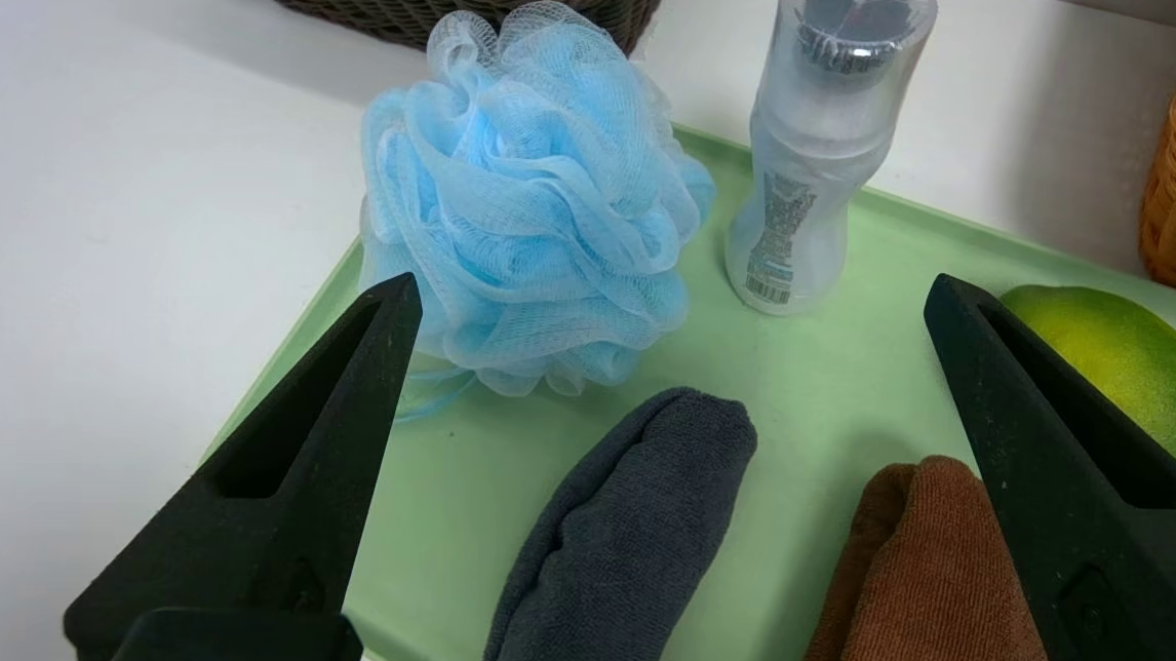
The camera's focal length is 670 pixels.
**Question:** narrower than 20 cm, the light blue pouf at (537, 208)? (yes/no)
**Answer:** Yes.

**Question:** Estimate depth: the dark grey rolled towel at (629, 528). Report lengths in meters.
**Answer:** 0.219 m.

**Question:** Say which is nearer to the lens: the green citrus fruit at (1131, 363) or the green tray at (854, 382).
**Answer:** The green citrus fruit.

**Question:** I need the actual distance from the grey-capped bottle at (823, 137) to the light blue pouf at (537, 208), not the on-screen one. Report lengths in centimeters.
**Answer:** 8.6 cm.

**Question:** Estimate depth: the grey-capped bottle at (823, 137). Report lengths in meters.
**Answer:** 0.182 m.

